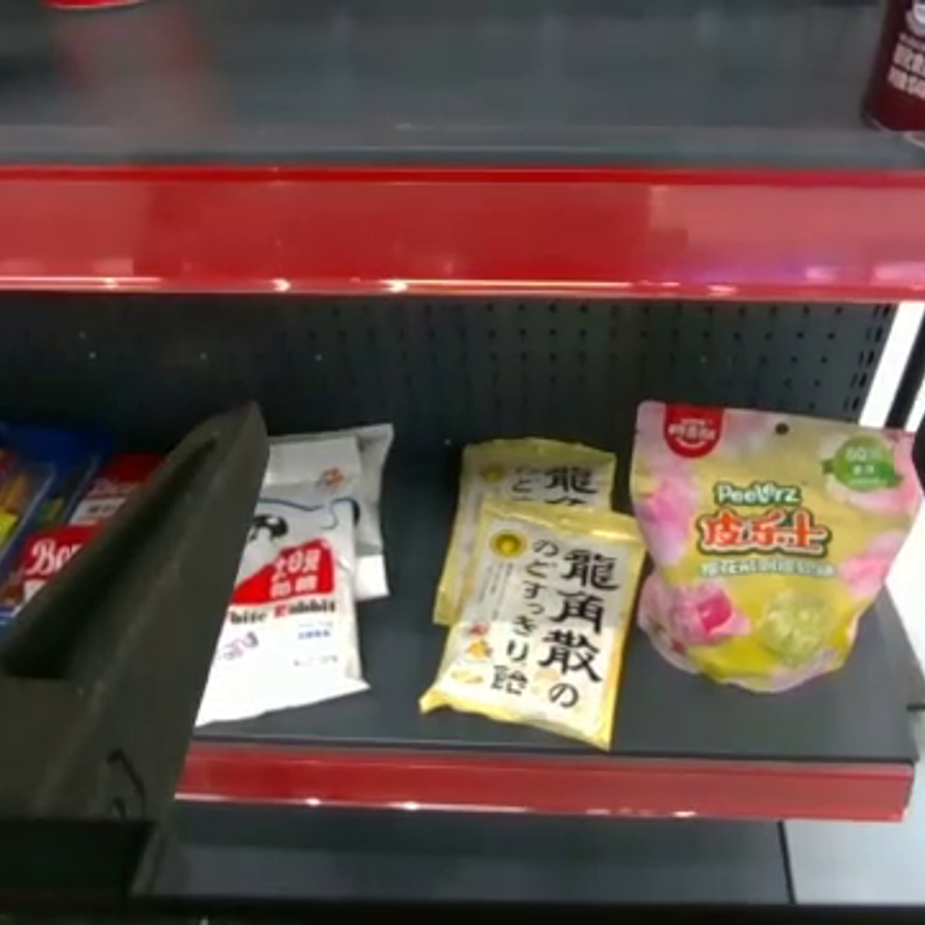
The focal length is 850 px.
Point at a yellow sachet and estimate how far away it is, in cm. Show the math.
Location: (538, 633)
Edges: (466, 600), (625, 634)
Size in pixels = √((625 - 466)² + (634 - 600)²) = 163 px
True size ≈ 11.9 cm
Distance = focal length × true size / size in pixels = 850 × 11.9 / 163 = 62.1 cm
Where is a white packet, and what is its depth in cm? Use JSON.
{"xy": [286, 666], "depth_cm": 60.0}
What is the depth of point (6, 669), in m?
0.079
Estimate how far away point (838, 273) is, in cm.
27.5
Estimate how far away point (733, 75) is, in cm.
31.6
